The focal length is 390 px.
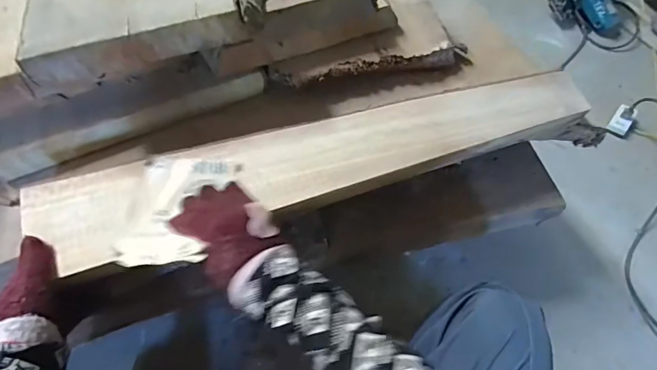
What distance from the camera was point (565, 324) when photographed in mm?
865

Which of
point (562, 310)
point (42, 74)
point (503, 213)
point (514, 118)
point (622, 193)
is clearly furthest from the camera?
point (622, 193)

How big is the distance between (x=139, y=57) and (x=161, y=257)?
23.2cm

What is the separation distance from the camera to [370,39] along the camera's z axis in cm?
59.1

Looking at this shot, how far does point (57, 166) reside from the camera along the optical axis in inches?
21.94

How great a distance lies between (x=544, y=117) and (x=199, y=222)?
0.476 meters

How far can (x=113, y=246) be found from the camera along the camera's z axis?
448mm

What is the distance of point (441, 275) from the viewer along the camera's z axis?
94.9 cm

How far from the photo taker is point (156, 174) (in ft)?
1.593

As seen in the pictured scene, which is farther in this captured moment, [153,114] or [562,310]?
[562,310]

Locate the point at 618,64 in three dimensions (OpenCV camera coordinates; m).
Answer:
(0.979, -0.406, 1.271)

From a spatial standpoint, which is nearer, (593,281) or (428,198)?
(428,198)

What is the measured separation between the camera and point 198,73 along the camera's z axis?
0.574m

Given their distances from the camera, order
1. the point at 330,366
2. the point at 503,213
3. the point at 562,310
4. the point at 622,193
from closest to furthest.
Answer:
the point at 330,366 → the point at 503,213 → the point at 562,310 → the point at 622,193

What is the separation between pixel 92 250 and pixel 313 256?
10.94 inches

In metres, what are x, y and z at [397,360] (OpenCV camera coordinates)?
(0.058, 0.148, 0.327)

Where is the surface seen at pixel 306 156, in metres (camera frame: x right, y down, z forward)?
(-0.028, -0.037, 0.498)

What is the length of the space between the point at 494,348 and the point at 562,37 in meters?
1.335

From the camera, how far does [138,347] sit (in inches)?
32.33

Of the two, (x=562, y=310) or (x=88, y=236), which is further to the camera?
(x=562, y=310)

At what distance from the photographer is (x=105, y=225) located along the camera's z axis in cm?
46.5

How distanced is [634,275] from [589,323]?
17.8 centimetres

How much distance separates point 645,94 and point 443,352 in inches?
47.26
